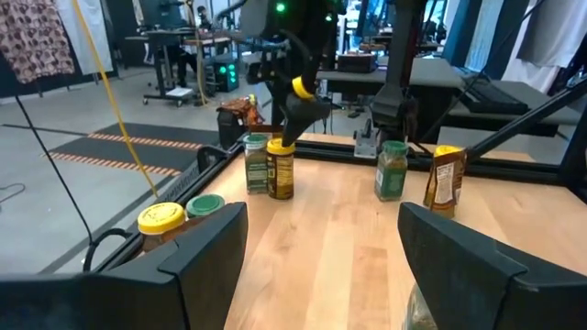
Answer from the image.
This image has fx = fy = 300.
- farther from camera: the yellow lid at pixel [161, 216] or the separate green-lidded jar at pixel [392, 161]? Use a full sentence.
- Comparing the separate green-lidded jar at pixel [392, 161] and the yellow lid at pixel [161, 216], the more distant object is the separate green-lidded jar.
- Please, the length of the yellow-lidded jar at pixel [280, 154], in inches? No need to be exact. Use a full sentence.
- Measured end to end, the yellow-lidded jar at pixel [280, 154] is approximately 4 in.
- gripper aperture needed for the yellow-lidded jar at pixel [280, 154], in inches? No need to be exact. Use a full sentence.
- The span of the yellow-lidded jar at pixel [280, 154] from edge to edge is 2 in.
